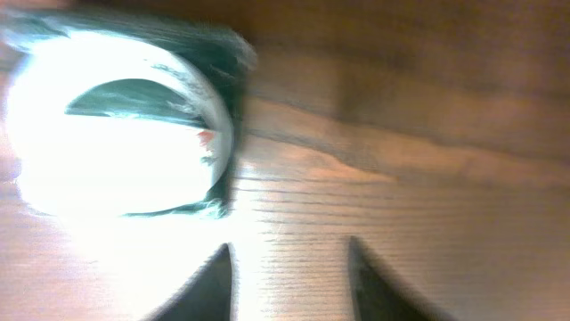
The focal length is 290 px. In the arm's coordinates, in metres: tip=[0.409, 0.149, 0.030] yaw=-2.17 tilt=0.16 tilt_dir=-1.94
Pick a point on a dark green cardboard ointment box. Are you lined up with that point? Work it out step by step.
Dark green cardboard ointment box: at (208, 45)
Where the gripper would land: (268, 201)
Gap right in the image ≈ -0.019 m
Gap up in the image ≈ 0.067 m
Image right, in the arm's axes = (cos(yaw), sin(yaw)) = (cos(-2.17), sin(-2.17)) = (-0.564, -0.826)
Image up, in the arm's axes = (-sin(yaw), cos(yaw)) = (0.826, -0.564)
Move = gap right × image right + gap up × image up = -0.019 × (-0.564, -0.826) + 0.067 × (0.826, -0.564) = (0.066, -0.022) m
Target = tip + move = (0.409, 0.149) + (0.066, -0.022) = (0.475, 0.127) m
Length of the move = √(0.066² + (-0.022)²) = 0.070 m
Lined up (within 0.02 m)? 0.070 ≥ 0.02, so no
